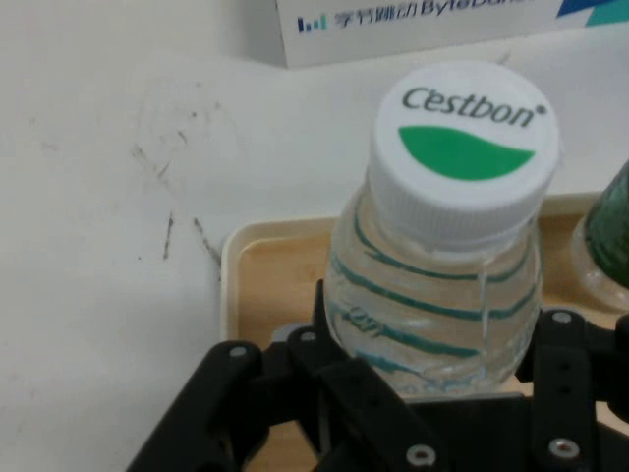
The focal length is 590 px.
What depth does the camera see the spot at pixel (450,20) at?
The camera is 38.4 cm from the spot at pixel (450,20).
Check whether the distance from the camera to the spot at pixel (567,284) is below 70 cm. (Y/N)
Y
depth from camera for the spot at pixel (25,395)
About 32.3 cm from the camera.
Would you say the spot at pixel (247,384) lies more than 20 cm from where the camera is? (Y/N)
N
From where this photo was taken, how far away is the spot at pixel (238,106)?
That's 39.5 cm.
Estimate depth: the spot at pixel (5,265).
Around 35.6 cm.
